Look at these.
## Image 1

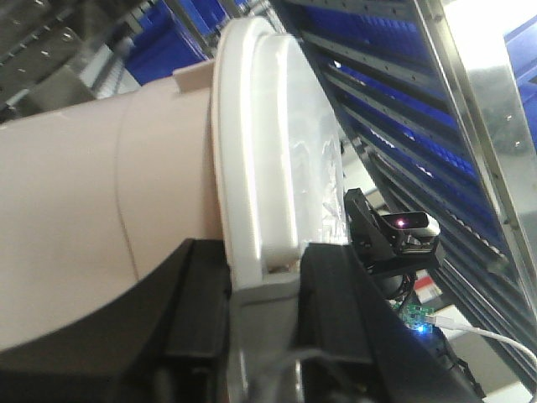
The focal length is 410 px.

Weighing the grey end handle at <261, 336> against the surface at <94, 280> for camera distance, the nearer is the grey end handle at <261, 336>.
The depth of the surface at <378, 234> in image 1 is forty-one centimetres.
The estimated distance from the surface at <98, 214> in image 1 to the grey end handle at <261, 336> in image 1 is six centimetres.
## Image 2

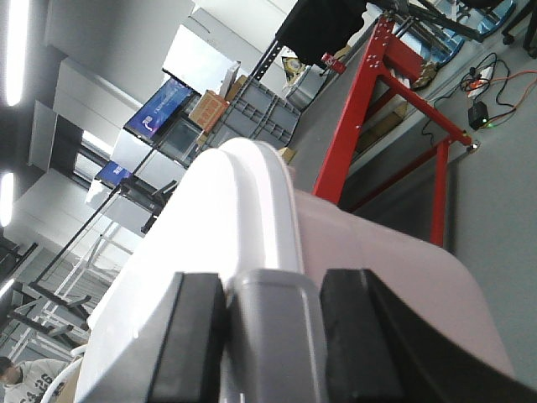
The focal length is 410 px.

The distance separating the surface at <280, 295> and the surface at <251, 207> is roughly seven centimetres.
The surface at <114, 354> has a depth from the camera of twenty-five centimetres.
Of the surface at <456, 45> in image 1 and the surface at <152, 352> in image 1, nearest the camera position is the surface at <152, 352> in image 1.
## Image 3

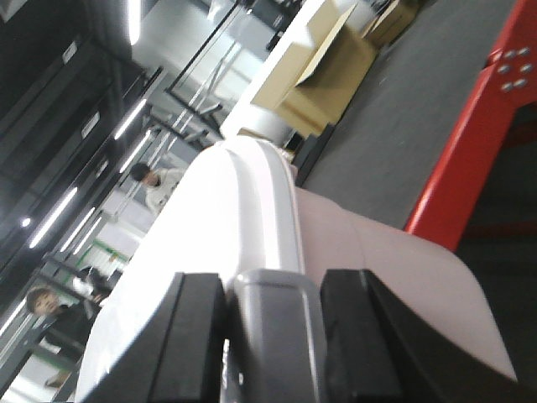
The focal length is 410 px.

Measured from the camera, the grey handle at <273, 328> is ten centimetres away.
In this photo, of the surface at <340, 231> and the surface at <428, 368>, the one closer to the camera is the surface at <428, 368>.
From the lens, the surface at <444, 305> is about nineteen centimetres away.
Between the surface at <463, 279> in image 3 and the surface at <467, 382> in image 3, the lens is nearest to the surface at <467, 382> in image 3.
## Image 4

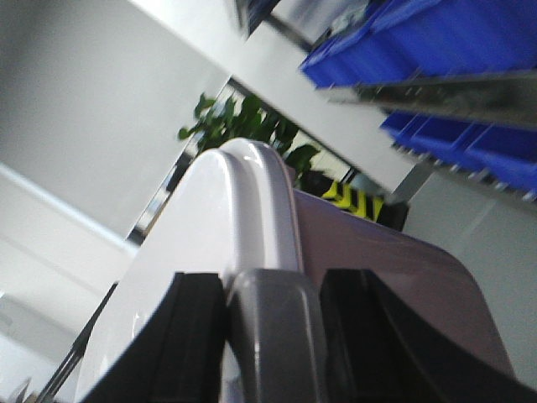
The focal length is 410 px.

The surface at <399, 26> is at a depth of eighty-five centimetres.
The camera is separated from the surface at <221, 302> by eleven centimetres.
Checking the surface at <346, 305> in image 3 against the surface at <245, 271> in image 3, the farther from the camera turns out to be the surface at <245, 271> in image 3.
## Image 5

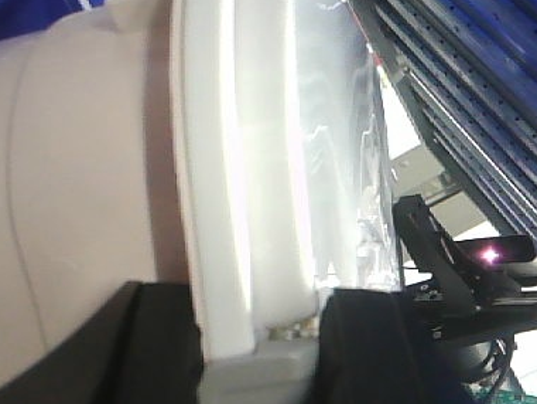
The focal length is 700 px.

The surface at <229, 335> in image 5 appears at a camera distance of ten centimetres.
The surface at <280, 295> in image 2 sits ten centimetres from the camera.
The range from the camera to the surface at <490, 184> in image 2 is one hundred seventy-four centimetres.
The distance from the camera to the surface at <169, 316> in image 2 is nine centimetres.
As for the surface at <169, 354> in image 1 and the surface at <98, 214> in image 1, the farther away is the surface at <98, 214> in image 1.
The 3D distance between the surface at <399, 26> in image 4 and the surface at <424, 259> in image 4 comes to seventy-one centimetres.
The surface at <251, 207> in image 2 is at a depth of seventeen centimetres.
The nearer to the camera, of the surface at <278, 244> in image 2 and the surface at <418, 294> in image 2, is the surface at <278, 244> in image 2.
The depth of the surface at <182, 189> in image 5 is eleven centimetres.
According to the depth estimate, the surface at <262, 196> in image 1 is ten centimetres from the camera.
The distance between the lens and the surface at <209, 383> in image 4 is eight centimetres.
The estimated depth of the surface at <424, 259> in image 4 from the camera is twenty-seven centimetres.
